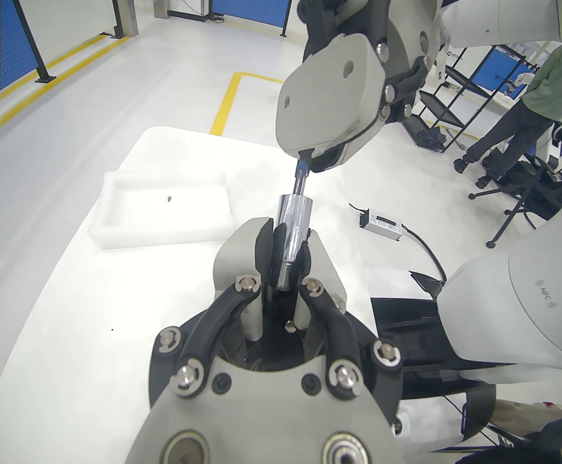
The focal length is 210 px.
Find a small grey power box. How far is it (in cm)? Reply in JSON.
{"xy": [381, 223], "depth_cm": 138.8}
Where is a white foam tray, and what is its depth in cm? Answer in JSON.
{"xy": [161, 211], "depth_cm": 43.5}
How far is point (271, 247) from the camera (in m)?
0.11
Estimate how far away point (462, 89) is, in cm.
192.9
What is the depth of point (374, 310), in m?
0.76
